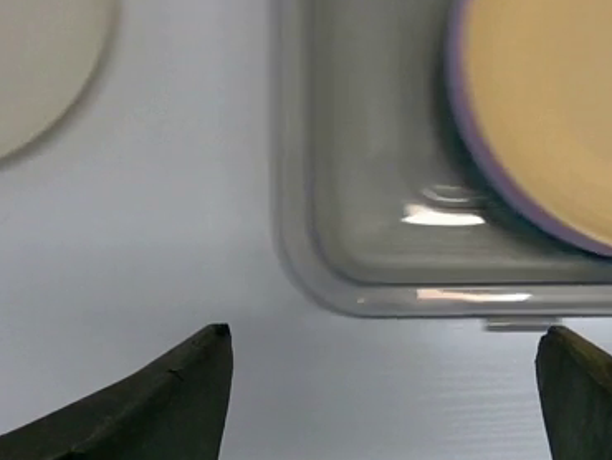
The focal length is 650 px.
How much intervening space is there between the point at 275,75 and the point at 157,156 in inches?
3.19

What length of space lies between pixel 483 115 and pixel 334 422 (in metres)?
0.186

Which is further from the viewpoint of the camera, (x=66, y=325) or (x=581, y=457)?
(x=66, y=325)

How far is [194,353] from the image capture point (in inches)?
4.96

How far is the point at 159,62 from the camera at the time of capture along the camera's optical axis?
15.29 inches

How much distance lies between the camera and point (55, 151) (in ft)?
1.281

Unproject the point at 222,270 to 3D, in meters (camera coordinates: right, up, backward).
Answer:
(-0.046, -0.023, -0.375)

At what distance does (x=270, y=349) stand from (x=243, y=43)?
17.5 cm

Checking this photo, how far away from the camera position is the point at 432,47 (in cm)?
37.3

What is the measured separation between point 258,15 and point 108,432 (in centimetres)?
33.1

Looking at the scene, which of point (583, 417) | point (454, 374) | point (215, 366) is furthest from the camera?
point (454, 374)

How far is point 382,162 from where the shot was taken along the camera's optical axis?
1.215 ft

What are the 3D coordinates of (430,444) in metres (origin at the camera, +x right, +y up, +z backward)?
(0.070, -0.120, -0.355)

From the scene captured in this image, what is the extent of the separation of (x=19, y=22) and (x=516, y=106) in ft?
0.936

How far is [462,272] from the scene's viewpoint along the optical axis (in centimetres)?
36.1

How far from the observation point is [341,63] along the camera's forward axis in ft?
1.238

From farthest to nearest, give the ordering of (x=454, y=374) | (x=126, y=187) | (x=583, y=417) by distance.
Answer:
(x=126, y=187) → (x=454, y=374) → (x=583, y=417)

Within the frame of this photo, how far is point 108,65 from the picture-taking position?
1.284 ft

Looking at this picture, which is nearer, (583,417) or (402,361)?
(583,417)

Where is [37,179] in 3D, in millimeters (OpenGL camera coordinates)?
(-150, 28, -390)

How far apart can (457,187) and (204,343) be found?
0.850 ft

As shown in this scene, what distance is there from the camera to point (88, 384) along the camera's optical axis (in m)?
0.377
